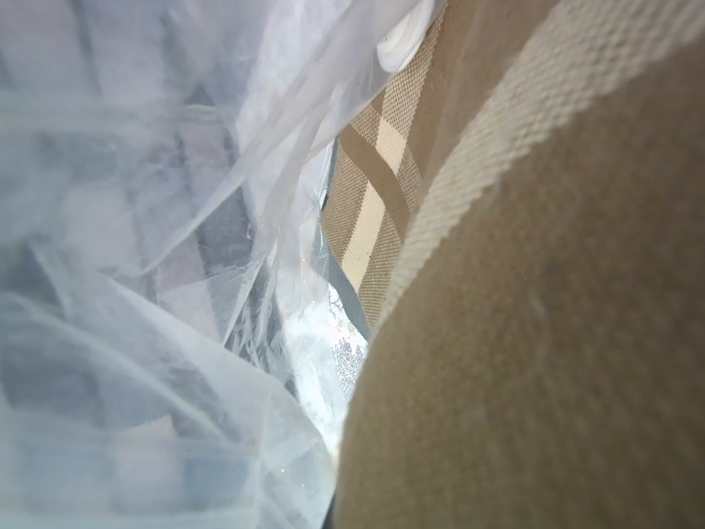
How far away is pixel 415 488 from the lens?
55 mm

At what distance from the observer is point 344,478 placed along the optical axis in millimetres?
70

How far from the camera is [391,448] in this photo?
61 millimetres

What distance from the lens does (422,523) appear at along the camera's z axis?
0.052 m

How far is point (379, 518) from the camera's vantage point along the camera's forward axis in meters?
0.058
